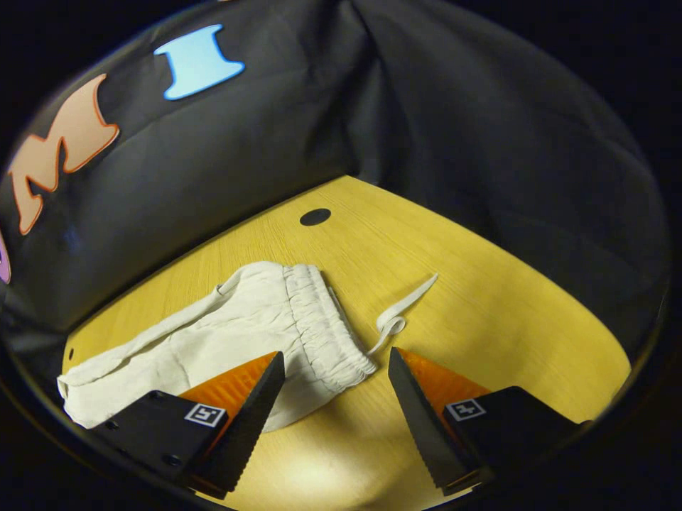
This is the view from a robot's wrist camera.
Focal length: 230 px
Looking at the white drawstring seen at 401,309 and point 349,248, the camera sits closer to the white drawstring seen at 401,309.
Seen from the camera, point 410,333 lies at a depth of 0.183 m.
Point 386,370 appears at a camera distance of 0.156 m.
Seen from the camera, point 295,415 lies at a depth of 0.129 m.
The distance separating point 349,248 and the white drawstring seen at 401,309 is roughly 0.133 m.
